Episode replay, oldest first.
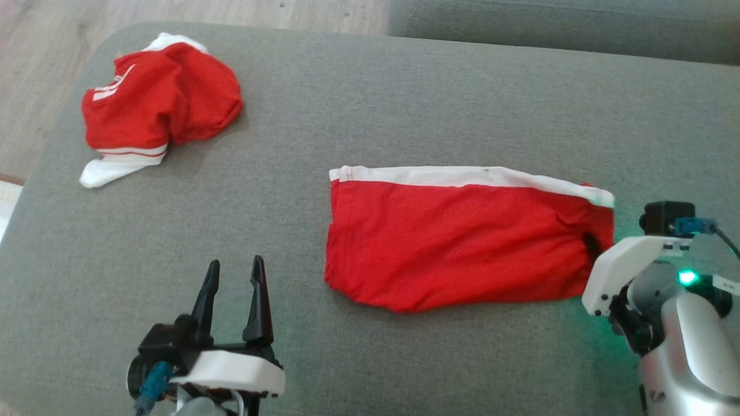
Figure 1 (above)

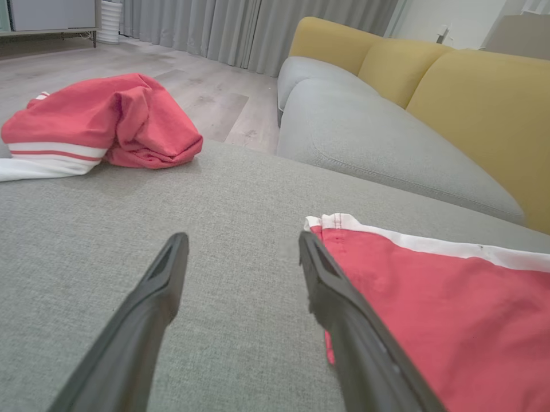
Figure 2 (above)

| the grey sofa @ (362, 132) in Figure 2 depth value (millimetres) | 747 |
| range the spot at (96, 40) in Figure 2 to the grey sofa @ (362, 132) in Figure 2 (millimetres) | 2828 |
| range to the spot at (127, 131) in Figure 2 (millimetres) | 248 |
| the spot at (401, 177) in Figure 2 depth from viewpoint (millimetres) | 635 |
